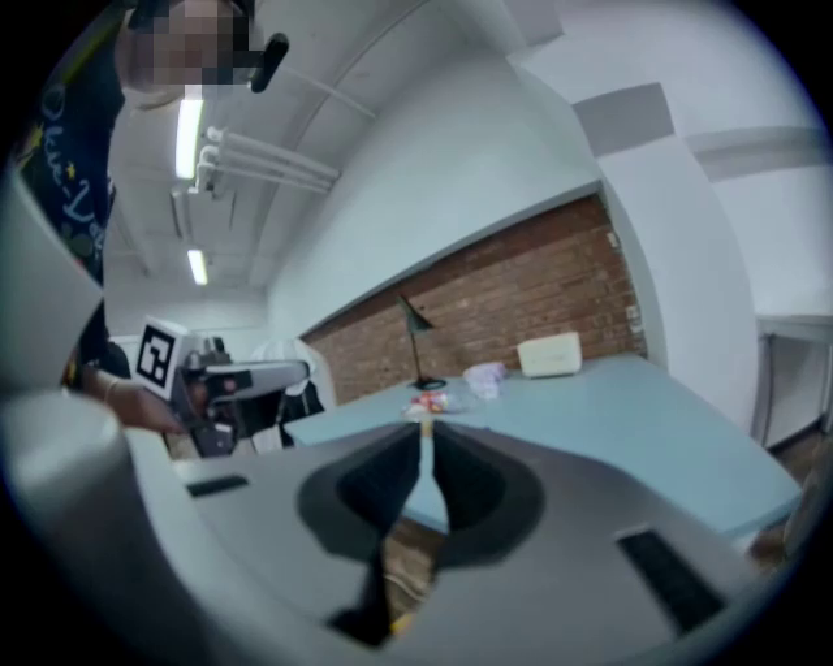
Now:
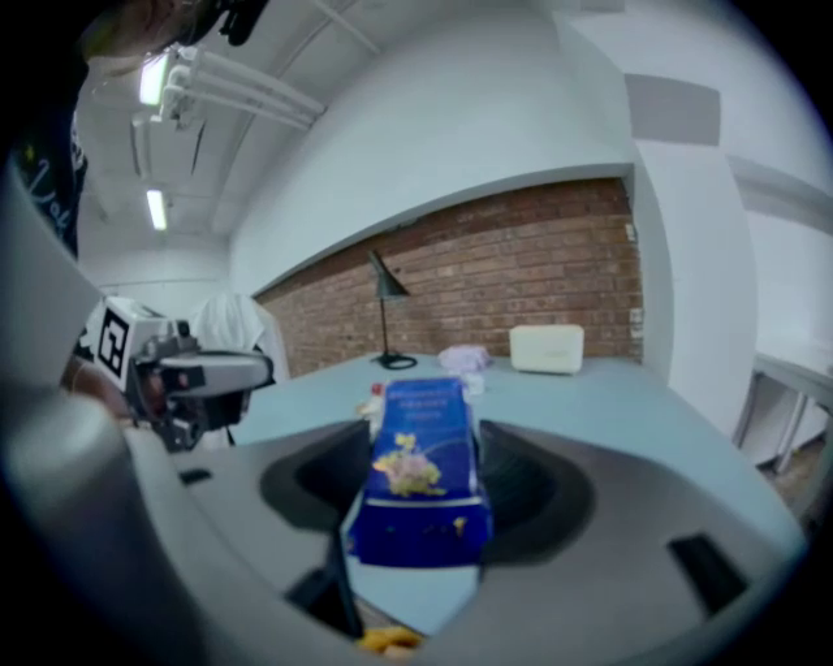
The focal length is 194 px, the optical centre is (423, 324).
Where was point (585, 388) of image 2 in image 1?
[587, 386]
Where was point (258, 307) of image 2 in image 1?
[309, 349]
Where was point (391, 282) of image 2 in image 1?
[417, 319]
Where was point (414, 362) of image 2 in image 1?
[444, 383]
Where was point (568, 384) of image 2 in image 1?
[571, 384]
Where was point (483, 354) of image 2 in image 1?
[500, 368]
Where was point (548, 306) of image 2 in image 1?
[551, 319]
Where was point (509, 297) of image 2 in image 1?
[517, 317]
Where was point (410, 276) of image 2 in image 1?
[433, 311]
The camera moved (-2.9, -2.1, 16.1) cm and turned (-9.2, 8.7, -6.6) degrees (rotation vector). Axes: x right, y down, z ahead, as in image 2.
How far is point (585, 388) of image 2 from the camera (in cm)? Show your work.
In image 1: (587, 386)
Lens distortion: too large to triangulate
Estimated depth ≈ 38.7 cm
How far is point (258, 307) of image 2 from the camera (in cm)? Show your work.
In image 1: (309, 349)
Lens distortion: too large to triangulate
Estimated depth ≈ 79.3 cm
